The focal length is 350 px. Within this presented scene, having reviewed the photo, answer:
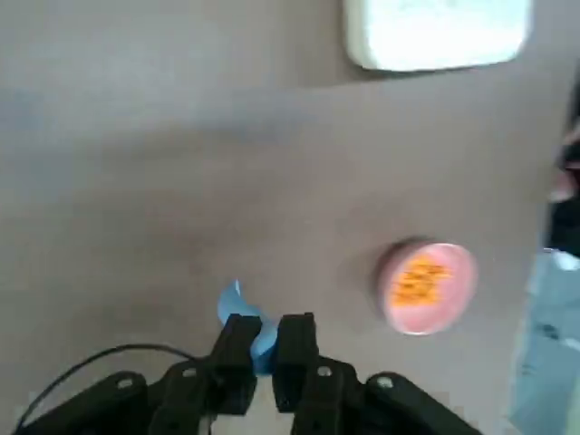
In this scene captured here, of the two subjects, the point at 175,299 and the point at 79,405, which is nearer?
the point at 79,405

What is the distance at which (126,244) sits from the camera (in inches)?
14.04

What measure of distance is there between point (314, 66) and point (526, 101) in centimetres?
34.4

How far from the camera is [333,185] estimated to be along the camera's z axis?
426mm

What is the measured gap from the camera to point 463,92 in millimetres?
458

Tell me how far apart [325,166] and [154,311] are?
25.6 cm

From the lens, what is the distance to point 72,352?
370mm

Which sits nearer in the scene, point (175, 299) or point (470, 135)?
point (175, 299)

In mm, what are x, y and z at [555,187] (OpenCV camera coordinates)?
(448, -58, 594)

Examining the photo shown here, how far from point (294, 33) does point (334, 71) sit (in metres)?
0.059

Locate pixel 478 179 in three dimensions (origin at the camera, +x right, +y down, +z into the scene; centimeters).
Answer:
(27.4, -6.1, 51.6)

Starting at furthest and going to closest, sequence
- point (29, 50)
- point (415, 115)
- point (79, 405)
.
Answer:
point (415, 115) > point (29, 50) > point (79, 405)

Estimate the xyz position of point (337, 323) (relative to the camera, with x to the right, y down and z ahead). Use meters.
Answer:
(0.064, 0.146, 0.498)

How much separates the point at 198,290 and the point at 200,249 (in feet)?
0.165

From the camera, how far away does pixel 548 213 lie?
608 millimetres

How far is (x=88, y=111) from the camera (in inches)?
12.20

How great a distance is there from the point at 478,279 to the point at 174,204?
1.645 feet

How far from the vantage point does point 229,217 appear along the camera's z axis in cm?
39.0

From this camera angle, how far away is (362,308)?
19.95 inches

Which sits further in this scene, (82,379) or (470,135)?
(470,135)

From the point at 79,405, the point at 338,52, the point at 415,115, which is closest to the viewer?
the point at 79,405

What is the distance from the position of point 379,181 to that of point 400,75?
0.129m

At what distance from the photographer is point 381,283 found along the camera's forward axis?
47.5 cm
